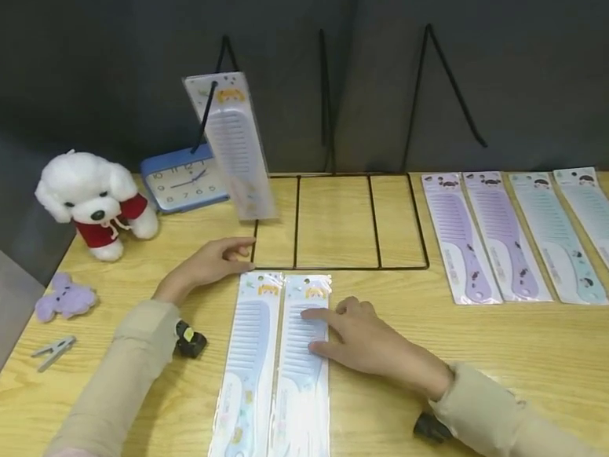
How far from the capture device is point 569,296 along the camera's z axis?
0.509 meters

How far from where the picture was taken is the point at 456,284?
527mm

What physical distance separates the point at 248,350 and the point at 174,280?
13.5cm

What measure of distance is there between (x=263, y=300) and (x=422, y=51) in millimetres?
401

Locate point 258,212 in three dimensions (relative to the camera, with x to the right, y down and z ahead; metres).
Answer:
(-0.069, -0.027, 0.570)

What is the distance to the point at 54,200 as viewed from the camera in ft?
1.556

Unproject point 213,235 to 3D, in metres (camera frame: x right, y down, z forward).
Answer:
(-0.149, 0.012, 0.619)

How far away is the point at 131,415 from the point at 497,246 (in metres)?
0.516

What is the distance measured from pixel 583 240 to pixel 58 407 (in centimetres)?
74.0

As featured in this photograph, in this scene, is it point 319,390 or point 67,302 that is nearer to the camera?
point 319,390

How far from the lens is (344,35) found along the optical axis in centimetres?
43.5

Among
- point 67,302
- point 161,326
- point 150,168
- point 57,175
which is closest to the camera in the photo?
point 161,326

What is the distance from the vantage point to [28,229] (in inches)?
21.10

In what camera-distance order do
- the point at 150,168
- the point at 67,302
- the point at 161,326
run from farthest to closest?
the point at 150,168
the point at 67,302
the point at 161,326

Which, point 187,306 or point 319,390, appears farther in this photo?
point 187,306

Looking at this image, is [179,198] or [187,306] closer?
[187,306]

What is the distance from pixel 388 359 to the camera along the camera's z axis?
370mm

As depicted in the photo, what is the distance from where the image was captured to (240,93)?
0.411 m

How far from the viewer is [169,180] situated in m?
0.607

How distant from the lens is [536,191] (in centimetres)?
63.4

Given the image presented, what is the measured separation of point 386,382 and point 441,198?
0.333 m

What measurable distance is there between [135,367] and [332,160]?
442 millimetres

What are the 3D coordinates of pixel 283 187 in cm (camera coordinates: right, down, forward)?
(-3.8, -8.0, 67.3)
